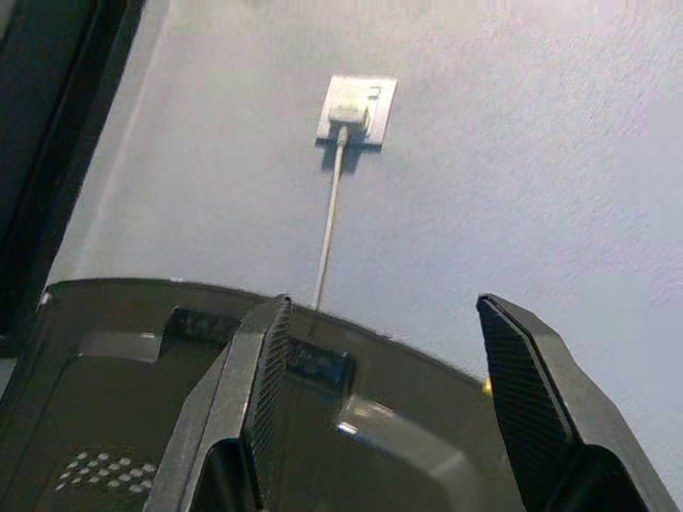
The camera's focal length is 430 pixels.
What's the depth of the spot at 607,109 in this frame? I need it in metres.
roughly 0.443 metres
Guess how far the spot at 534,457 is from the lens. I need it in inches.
roughly 3.1 inches
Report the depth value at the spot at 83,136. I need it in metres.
roughly 0.602 metres
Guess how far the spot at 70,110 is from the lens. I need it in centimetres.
roughly 59.5 centimetres
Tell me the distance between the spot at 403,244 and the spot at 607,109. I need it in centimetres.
roughly 25.1 centimetres
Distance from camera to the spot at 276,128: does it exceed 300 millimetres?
yep
